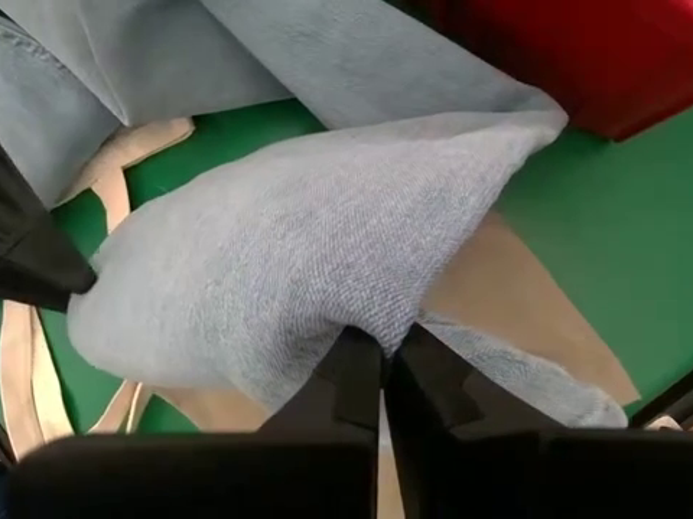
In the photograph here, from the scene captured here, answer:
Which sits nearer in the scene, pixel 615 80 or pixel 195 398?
pixel 615 80

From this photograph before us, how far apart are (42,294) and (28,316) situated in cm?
23.8

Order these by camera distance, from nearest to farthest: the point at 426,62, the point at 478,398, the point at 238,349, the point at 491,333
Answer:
1. the point at 478,398
2. the point at 238,349
3. the point at 426,62
4. the point at 491,333

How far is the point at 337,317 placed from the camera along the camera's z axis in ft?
0.323

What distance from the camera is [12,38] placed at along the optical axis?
1.131ft

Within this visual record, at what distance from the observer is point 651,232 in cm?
35.4

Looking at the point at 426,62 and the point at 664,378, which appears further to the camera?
the point at 664,378

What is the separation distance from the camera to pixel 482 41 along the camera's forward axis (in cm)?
33.3

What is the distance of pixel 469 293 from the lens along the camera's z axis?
0.351 metres

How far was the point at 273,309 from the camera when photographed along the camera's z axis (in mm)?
109

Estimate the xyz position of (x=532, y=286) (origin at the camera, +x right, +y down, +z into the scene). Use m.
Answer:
(0.139, 0.020, 0.354)

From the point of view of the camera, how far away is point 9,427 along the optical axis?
0.372m

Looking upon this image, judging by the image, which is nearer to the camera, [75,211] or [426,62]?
[426,62]

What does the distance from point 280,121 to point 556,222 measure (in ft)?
0.761

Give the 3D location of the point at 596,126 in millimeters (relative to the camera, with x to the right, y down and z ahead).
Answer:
(177, -94, 335)

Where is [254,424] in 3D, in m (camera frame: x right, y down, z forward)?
(-0.072, 0.129, 0.362)

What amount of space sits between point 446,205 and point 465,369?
0.050 metres

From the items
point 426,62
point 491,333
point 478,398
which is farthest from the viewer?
point 491,333

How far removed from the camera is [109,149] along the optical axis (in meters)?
0.398

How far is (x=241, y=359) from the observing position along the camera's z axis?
0.392ft

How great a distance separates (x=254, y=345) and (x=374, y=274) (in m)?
0.037

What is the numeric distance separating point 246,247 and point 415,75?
0.570 ft

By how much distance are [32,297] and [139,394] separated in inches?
7.17
